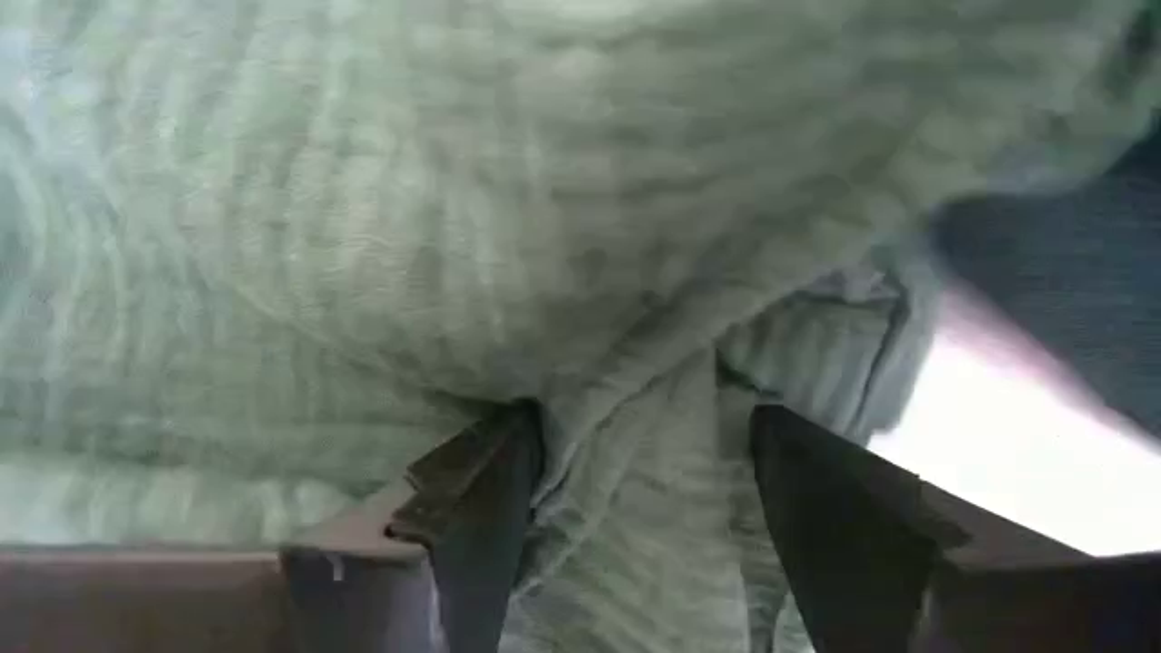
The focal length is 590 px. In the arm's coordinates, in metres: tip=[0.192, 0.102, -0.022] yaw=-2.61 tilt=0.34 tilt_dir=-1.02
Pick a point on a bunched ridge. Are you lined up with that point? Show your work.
Bunched ridge: pixel (610, 383)
Spot straight below the gripper: (638, 429)
Offset right in the picture ≈ -0.005 m
Offset up in the picture ≈ 0.009 m
Picture right, in the arm's axes = (cos(yaw), sin(yaw)) = (cos(-2.61), sin(-2.61)) = (-0.862, -0.507)
Picture up, in the arm's axes = (-sin(yaw), cos(yaw)) = (0.507, -0.862)
Move = offset right × picture right + offset up × picture up = -0.005 × (-0.862, -0.507) + 0.009 × (0.507, -0.862) = (0.009, -0.005) m
Goal = tip + move = (0.192, 0.102) + (0.009, -0.005) = (0.201, 0.097) m
Distance to move = √(0.009² + (-0.005)²) = 0.010 m
Lined up (within 0.02 m)? 0.010 < 0.02, so yes
